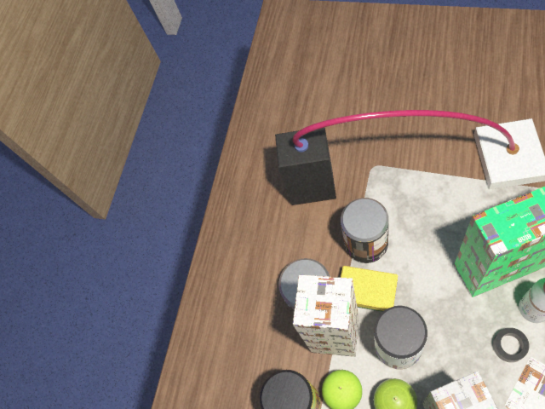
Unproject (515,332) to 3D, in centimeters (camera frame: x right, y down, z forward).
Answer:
(36.8, 19.4, 81.3)

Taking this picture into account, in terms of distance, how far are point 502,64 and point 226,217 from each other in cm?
60.3

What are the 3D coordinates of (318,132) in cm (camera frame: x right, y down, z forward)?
(7.4, -11.4, 87.1)

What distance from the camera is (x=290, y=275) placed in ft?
2.955

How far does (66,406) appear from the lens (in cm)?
165.0

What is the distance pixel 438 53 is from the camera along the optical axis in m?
1.072

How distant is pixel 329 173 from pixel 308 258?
0.477 feet

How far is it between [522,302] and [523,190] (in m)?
0.206

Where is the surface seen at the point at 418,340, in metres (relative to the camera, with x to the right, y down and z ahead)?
(0.201, 0.187, 0.748)

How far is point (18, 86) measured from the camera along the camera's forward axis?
142.5 cm

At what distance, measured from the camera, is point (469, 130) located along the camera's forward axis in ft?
3.245

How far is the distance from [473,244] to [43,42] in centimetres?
125.2

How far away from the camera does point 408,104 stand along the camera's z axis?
3.398ft

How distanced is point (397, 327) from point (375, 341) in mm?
35

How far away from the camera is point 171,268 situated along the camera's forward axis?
1.772 m

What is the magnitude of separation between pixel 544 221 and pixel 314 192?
382 millimetres

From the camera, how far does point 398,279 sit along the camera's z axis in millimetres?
899

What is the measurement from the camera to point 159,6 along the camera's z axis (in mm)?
2049
